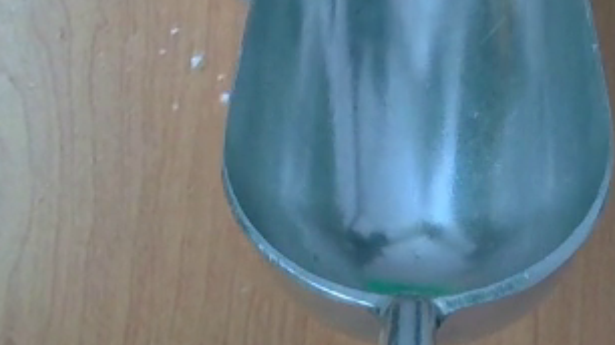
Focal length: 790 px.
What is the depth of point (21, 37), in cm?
26.2
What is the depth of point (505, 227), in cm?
10.5
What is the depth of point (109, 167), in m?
0.269
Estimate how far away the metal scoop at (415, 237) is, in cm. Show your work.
Actual size ~ 4.5 cm
Edge pixels: (250, 237), (585, 237)
Size in the image = 585 - 250 = 335 px
Depth = focal length * actual size / size in the image = 790 * 4.5 / 335 = 10.6 cm
